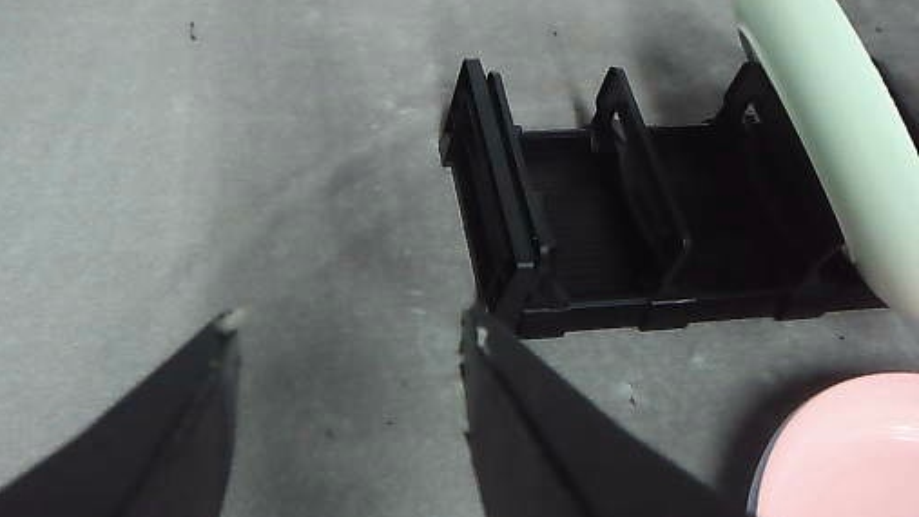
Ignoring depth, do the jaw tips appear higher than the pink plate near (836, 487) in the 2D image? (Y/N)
Y

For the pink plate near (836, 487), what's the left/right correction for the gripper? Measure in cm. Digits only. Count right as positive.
21.5

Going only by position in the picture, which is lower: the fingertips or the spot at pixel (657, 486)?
the spot at pixel (657, 486)

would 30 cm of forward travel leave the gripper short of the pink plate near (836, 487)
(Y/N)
N

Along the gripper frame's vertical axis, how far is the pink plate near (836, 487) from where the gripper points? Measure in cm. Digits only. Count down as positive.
20.4

